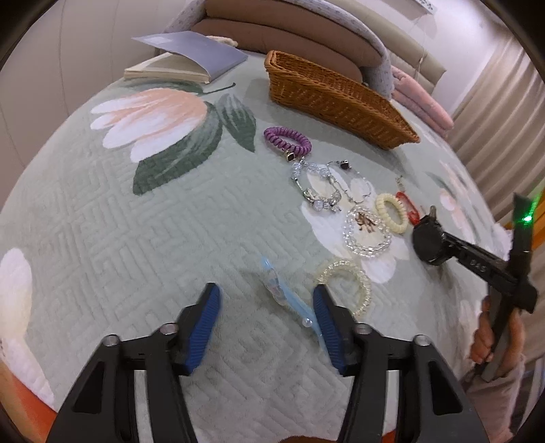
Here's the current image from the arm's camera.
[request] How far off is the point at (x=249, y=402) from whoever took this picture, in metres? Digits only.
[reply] 0.096
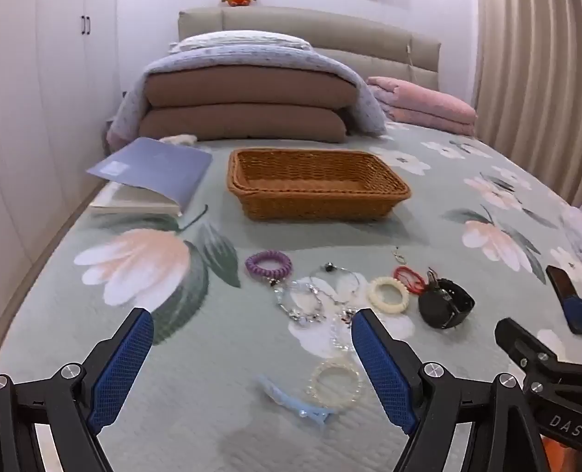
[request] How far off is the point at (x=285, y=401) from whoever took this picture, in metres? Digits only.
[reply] 0.216
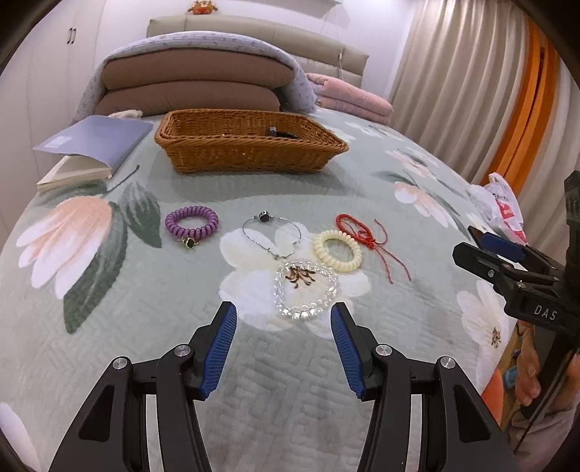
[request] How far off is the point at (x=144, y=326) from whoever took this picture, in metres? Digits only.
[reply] 0.133
